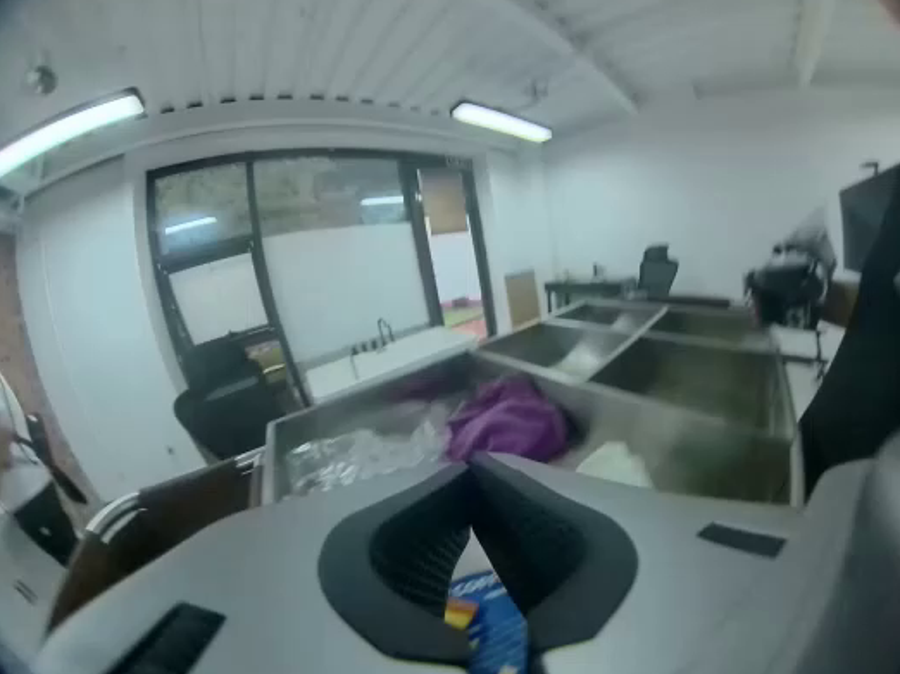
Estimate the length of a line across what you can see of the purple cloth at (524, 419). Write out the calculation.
Real span ≈ 14.1 cm
Edges: (453, 418), (565, 420)
Span in pixels = √((565 − 453)² + (420 − 418)²) = 112 px
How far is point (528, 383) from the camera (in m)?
0.346
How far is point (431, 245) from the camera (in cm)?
267.1
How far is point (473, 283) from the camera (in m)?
3.094
